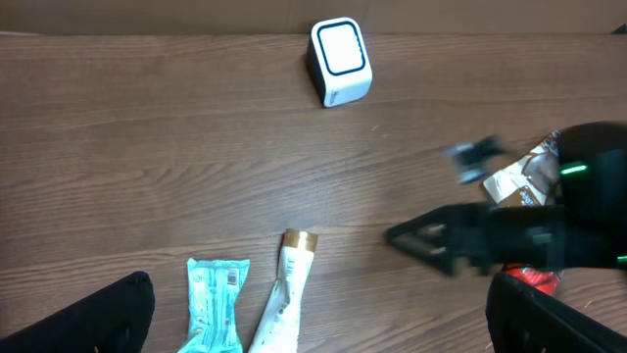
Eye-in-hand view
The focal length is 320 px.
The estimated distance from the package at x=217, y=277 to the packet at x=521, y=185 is 21.5 inches.
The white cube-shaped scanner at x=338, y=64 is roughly 4.0 inches across.
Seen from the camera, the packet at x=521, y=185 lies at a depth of 22.8 inches.
